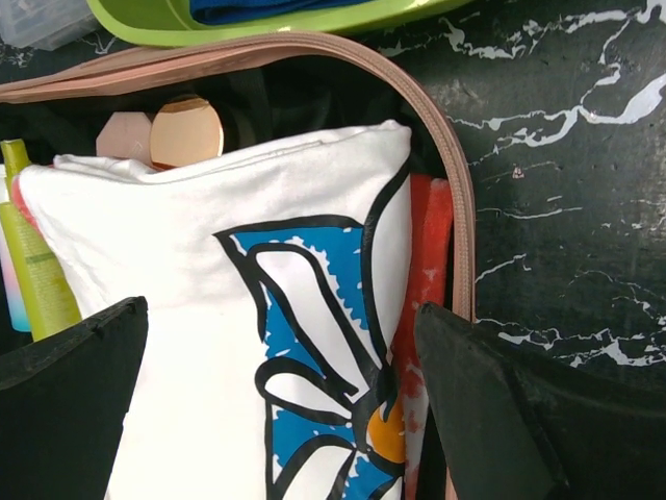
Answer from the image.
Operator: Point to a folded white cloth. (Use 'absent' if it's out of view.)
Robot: <198, 261>
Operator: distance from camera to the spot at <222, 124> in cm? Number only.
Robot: 24.6
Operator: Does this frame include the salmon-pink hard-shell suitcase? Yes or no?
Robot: Yes
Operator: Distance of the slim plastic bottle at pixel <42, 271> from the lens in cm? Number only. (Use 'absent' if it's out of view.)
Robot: 31.5
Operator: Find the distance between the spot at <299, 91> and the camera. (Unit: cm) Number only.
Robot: 25.9
